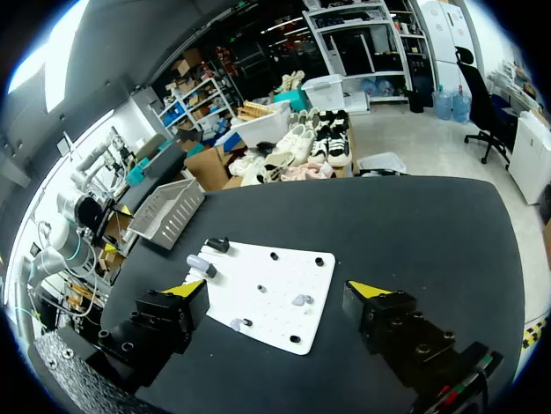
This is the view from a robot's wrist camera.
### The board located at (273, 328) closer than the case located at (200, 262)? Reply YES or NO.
YES

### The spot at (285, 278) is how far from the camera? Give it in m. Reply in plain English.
The distance from the camera to the spot at (285, 278) is 0.275 m.

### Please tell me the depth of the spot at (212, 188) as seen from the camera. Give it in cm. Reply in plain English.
The estimated depth of the spot at (212, 188) from the camera is 175.1 cm.

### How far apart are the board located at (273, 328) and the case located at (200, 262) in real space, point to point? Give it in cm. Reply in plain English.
The case located at (200, 262) lies at a distance from the board located at (273, 328) of about 18.0 cm.

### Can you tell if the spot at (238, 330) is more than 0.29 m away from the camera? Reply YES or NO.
NO

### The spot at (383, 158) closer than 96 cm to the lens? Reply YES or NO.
NO

